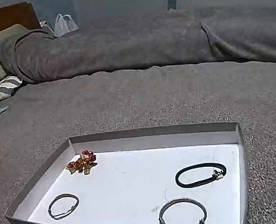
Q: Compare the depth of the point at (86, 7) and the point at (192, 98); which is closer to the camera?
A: the point at (192, 98)
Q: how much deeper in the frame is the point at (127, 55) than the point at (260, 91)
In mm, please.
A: 401 mm
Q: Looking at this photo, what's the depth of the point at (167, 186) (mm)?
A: 285 mm
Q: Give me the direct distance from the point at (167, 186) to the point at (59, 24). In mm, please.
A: 2212 mm
